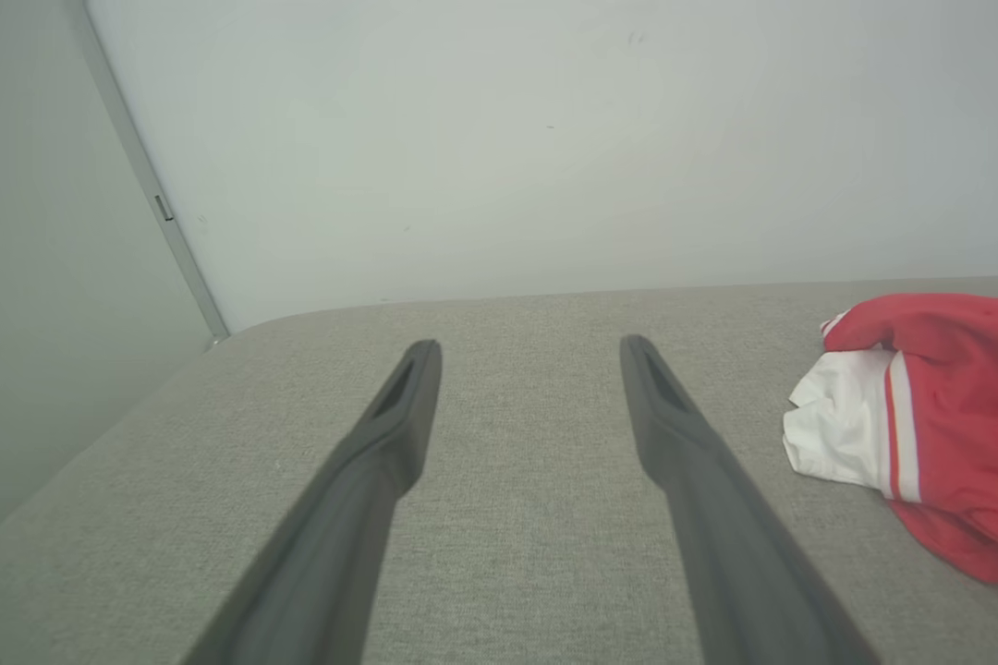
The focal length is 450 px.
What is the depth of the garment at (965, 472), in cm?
21.8
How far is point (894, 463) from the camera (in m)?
0.220
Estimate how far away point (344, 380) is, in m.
0.364
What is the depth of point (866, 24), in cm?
51.2
